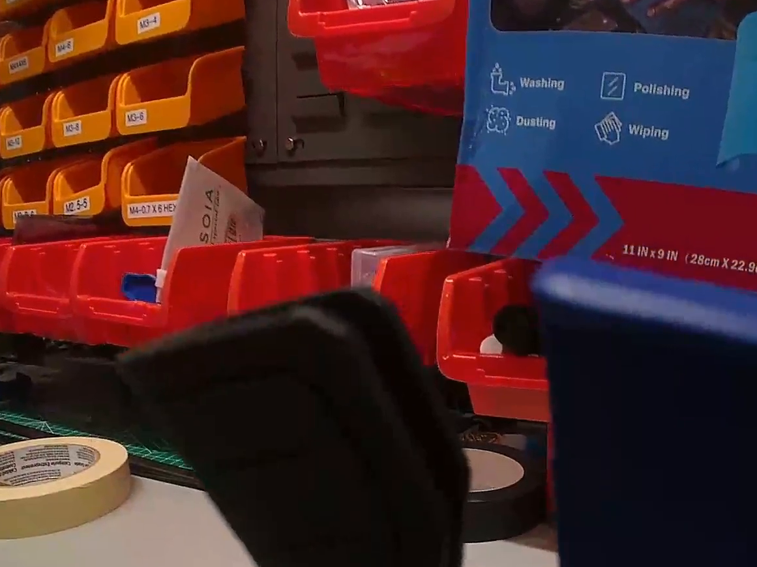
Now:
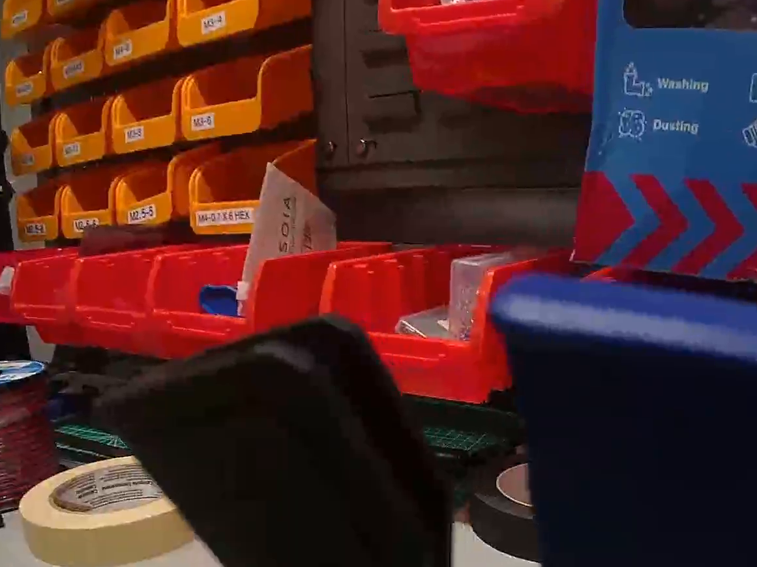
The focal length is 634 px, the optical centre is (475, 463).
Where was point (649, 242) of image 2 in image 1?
[514, 231]
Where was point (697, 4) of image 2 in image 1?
[555, 7]
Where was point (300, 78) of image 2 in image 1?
[230, 78]
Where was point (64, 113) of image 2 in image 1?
[8, 107]
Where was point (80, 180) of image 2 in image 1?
[21, 173]
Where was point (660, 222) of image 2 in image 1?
[524, 212]
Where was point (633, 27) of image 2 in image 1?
[498, 30]
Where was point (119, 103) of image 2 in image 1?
[59, 98]
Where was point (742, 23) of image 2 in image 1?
[594, 24]
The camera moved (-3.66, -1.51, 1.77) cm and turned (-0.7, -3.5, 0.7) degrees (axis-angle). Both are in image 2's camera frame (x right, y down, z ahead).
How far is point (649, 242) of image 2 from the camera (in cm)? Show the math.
Match in image 1: (514, 231)
Lens distortion: small
Without the rotation = (514, 231) rotated by (0.7, 3.5, -0.7) degrees = (550, 220)
Disparity in x = 550 - 649 = -99 px
Pixels from centre = 550 - 475 = 75 px
Depth = (focal length × move right - pixels from centre × move ahead) / disparity = (634 × (-3.66) - 75 × 1.77) / (-99) = (-2320.44 - 132.75) / (-99) = -2453.19 / (-99) = 24.8 cm
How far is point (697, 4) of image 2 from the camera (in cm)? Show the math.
Match in image 1: (555, 7)
Lens distortion: too large to triangulate
Depth ≈ 20.3 cm
